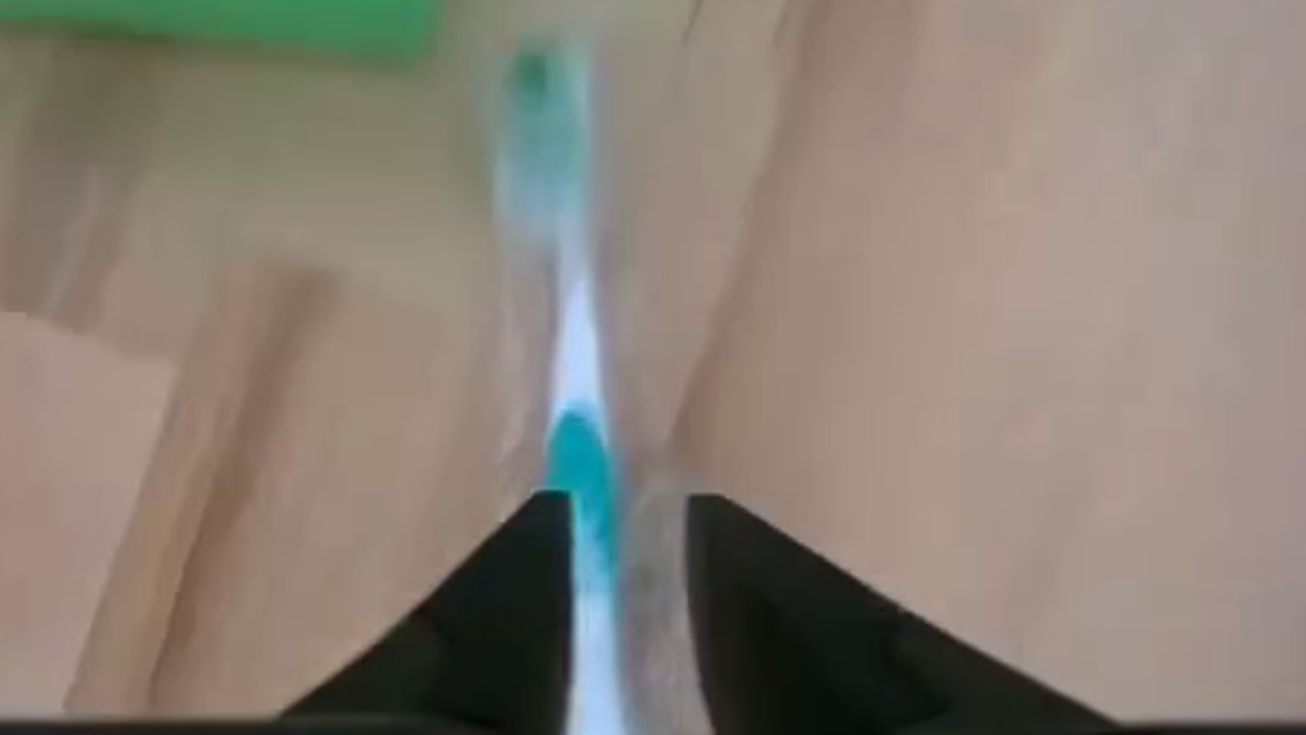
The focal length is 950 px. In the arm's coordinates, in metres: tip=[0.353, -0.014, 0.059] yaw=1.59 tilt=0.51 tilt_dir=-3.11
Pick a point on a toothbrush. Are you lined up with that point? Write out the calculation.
Toothbrush: at (561, 401)
Going straight down, the gripper lands at: (607, 539)
Error right in the image ≈ -0.009 m
Error up in the image ≈ 0.025 m
Image right, in the arm's axes = (cos(yaw), sin(yaw)) = (cos(1.59), sin(1.59)) = (-0.019, 1.000)
Image up, in the arm's axes = (-sin(yaw), cos(yaw)) = (-1.000, -0.019)
Move = error right × image right + error up × image up = -0.009 × (-0.019, 1.000) + 0.025 × (-1.000, -0.019) = (-0.025, -0.009) m
Goal = tip + move = (0.353, -0.014) + (-0.025, -0.009) = (0.328, -0.023) m
Length of the move = √((-0.025)² + (-0.009)²) = 0.027 m
Lined up (within 0.02 m)? 0.027 ≥ 0.02, so no
